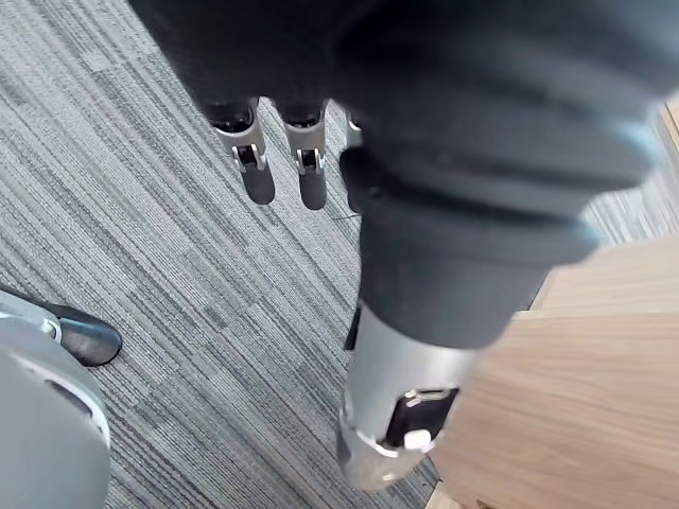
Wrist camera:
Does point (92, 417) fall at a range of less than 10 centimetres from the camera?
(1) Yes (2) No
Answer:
(2) No
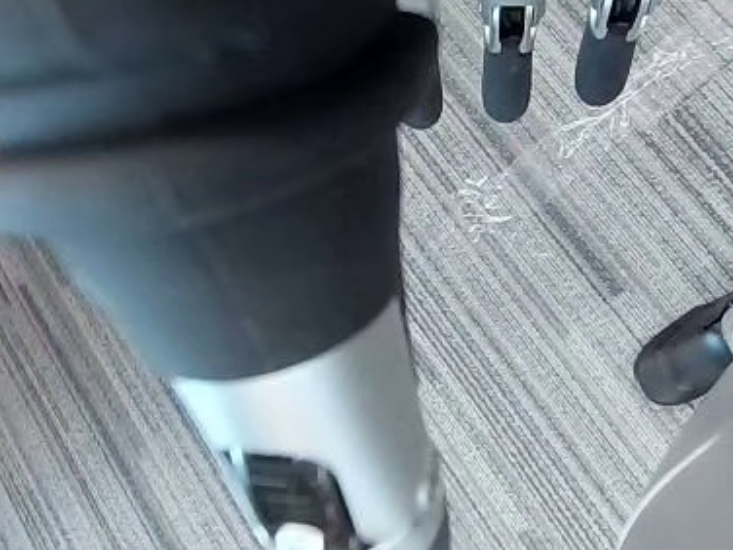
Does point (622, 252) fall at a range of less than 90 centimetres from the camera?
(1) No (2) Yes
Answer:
(2) Yes
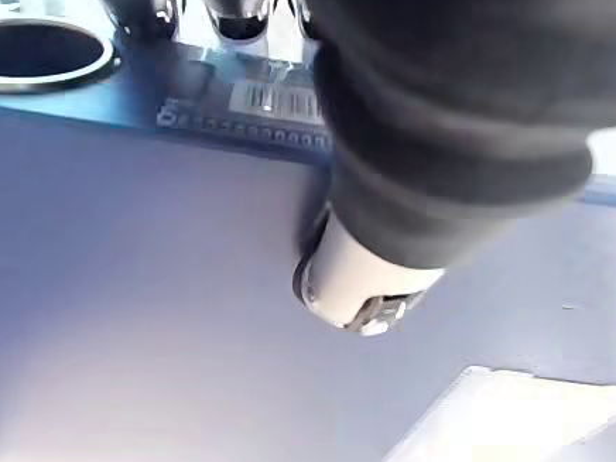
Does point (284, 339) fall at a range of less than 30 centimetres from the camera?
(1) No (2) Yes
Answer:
(2) Yes
